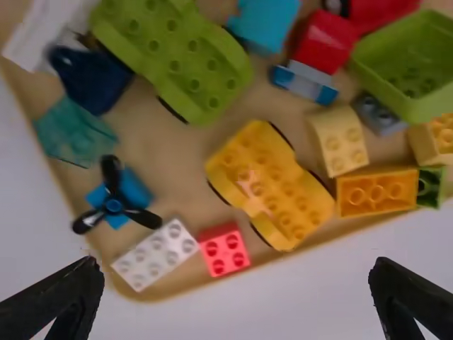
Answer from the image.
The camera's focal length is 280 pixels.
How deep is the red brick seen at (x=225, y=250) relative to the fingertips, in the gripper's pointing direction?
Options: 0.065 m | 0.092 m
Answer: 0.092 m
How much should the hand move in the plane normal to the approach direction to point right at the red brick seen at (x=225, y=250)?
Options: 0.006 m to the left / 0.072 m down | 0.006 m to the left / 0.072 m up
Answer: 0.006 m to the left / 0.072 m down
